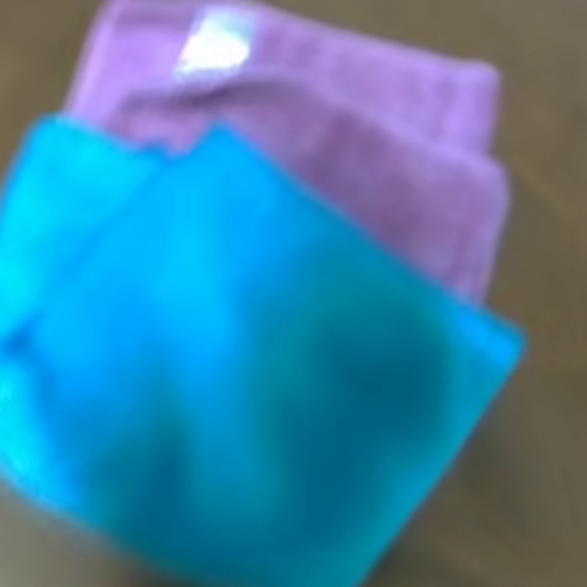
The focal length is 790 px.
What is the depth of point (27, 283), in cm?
24.8
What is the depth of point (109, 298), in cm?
24.5
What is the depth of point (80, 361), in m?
0.242
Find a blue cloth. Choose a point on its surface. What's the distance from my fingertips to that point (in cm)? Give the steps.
Where the fingertips would meet: pixel (283, 478), depth ≈ 9.5 cm
Blue cloth: pixel (225, 382), depth ≈ 24.5 cm
Forward = object depth - fingertip depth = 24.5 - 9.5 = 15.0 cm
Right of the fingertips ≈ -2.0 cm
Down from the fingertips ≈ 2.3 cm
Total distance = sqrt(forward^2 + right^2 + down^2) = sqrt(15.0^2 + (-2.0)^2 + 2.3^2) = 15.3 cm
